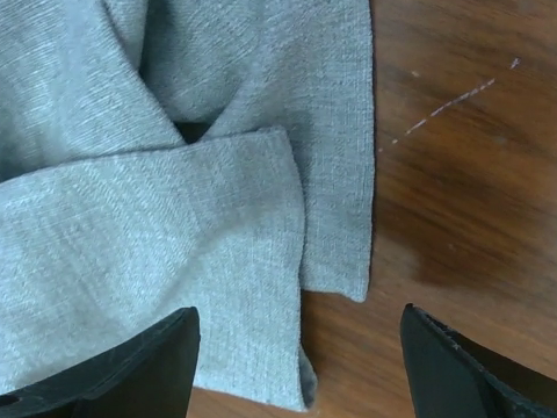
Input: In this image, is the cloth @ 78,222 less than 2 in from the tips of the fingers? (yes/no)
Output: no
